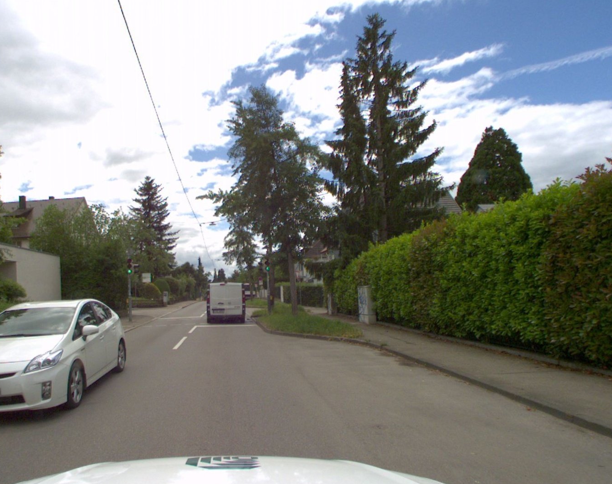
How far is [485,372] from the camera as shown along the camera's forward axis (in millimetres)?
7725

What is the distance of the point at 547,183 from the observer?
9.01 m

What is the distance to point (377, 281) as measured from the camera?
16.8 m

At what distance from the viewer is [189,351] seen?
1056 centimetres

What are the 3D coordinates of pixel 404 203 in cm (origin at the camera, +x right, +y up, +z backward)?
(428, 166, -2229)

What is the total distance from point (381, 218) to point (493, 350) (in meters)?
13.4

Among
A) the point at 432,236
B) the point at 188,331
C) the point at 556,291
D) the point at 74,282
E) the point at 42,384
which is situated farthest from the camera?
the point at 74,282

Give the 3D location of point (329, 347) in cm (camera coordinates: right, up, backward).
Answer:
(49, -267, -1145)

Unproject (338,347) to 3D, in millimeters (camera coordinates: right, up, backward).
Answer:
(731, -2663, -11436)

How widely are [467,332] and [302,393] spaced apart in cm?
618

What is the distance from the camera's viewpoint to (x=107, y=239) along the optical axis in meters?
25.3

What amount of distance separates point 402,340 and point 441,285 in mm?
1661

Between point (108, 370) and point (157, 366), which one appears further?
point (157, 366)

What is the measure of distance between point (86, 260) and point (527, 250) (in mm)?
22917

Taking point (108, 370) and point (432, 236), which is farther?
point (432, 236)

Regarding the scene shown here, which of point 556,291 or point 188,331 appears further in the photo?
point 188,331

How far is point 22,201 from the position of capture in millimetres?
45332

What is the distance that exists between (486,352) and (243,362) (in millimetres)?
4997

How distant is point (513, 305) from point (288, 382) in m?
4.74

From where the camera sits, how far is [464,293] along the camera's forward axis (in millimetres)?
11009

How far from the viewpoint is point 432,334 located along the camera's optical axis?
13094 mm

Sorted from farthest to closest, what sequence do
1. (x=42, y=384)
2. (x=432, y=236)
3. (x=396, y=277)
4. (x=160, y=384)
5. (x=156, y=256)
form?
1. (x=156, y=256)
2. (x=396, y=277)
3. (x=432, y=236)
4. (x=160, y=384)
5. (x=42, y=384)

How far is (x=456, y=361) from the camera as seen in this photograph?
890 centimetres
